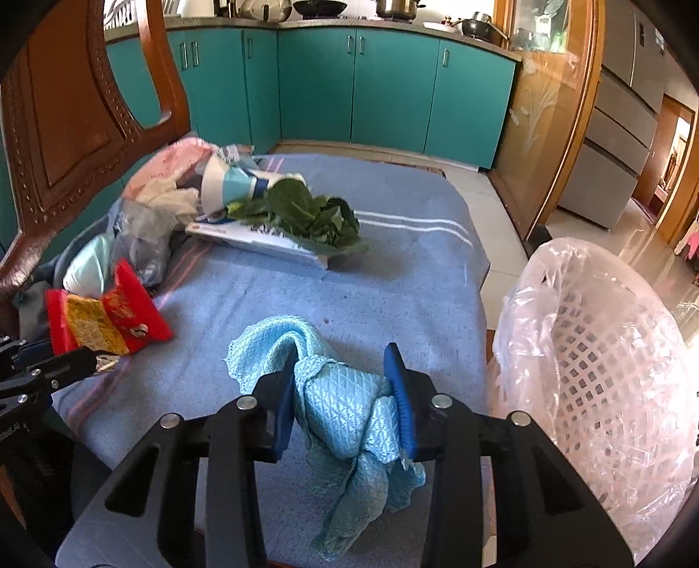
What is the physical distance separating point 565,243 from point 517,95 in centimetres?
142.9

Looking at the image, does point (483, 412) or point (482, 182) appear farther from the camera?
point (482, 182)

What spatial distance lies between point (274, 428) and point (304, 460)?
0.196ft

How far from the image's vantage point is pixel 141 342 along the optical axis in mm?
144

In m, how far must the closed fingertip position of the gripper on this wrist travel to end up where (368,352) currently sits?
0.029

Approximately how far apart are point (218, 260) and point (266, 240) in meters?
0.051

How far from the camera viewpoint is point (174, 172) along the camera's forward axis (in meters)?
0.251

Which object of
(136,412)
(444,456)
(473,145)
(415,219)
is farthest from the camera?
(473,145)

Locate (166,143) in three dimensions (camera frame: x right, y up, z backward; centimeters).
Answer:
(-26.4, 20.5, -28.9)

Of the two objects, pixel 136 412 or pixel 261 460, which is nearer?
pixel 261 460

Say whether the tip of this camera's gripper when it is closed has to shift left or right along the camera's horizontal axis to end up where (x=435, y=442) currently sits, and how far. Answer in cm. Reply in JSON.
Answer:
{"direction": "right", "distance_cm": 2.4}

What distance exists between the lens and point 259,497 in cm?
9.6

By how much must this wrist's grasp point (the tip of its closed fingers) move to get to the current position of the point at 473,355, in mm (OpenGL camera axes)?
(78, -9, -21)

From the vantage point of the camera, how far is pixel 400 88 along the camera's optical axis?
111.9 cm

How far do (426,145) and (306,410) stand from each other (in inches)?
62.23

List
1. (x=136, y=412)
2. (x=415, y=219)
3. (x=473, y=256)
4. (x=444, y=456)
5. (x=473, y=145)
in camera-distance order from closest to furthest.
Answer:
(x=444, y=456)
(x=136, y=412)
(x=473, y=256)
(x=415, y=219)
(x=473, y=145)

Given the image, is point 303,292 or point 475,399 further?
point 303,292

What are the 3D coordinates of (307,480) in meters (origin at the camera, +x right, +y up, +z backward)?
(-0.019, -0.096, -0.105)

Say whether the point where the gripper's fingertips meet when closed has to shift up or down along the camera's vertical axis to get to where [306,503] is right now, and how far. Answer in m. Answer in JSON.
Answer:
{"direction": "down", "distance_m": 0.069}

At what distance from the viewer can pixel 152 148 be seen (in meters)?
0.265

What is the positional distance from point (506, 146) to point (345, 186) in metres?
1.386

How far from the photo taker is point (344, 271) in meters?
0.199

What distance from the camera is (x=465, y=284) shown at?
187mm

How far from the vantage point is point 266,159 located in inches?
12.71

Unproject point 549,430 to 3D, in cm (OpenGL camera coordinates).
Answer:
(8.5, -6.2, -7.6)

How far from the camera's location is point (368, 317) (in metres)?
0.172

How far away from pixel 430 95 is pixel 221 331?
1.492 metres
